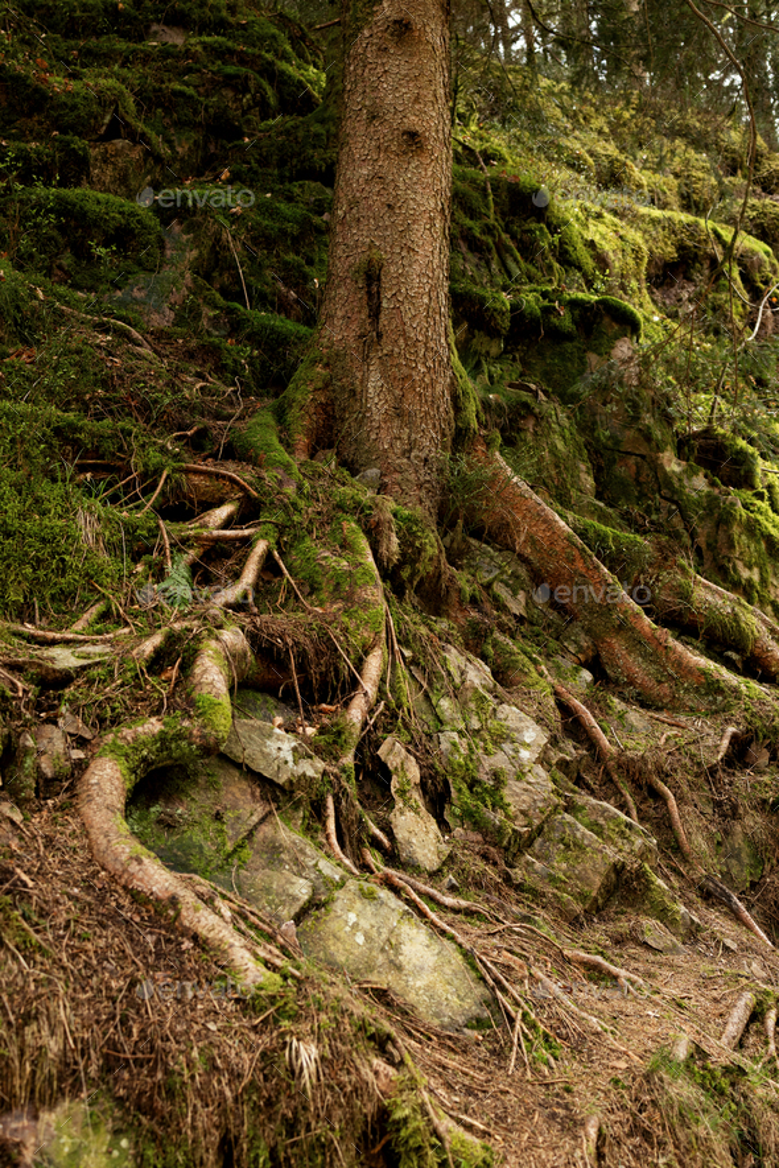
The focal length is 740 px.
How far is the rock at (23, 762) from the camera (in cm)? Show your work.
Opposite edges: (23, 731), (22, 802)
True size ≈ 25.1 cm
Size in pixels = sqrt((23 - 22)^2 + (802 - 731)^2) = 71 px
Distance = focal length * true size / size in pixels = 740 * 25.1 / 71 = 261.6 cm
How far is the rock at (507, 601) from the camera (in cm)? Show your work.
Opposite edges: (494, 582), (525, 617)
True size ≈ 38.0 cm
Size in pixels = sqrt((525 - 494)^2 + (617 - 582)^2) = 47 px
Distance = focal length * true size / size in pixels = 740 * 38.0 / 47 = 598.3 cm
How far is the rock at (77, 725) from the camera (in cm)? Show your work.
Opposite edges: (60, 710), (93, 737)
True size ≈ 16.7 cm
Size in pixels = sqrt((93 - 60)^2 + (737 - 710)^2) = 43 px
Distance = focal length * true size / size in pixels = 740 * 16.7 / 43 = 287.4 cm
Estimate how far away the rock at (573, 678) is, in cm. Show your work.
Opposite edges: (550, 658), (588, 688)
True size ≈ 38.2 cm
Size in pixels = sqrt((588 - 550)^2 + (688 - 658)^2) = 48 px
Distance = focal length * true size / size in pixels = 740 * 38.2 / 48 = 588.9 cm
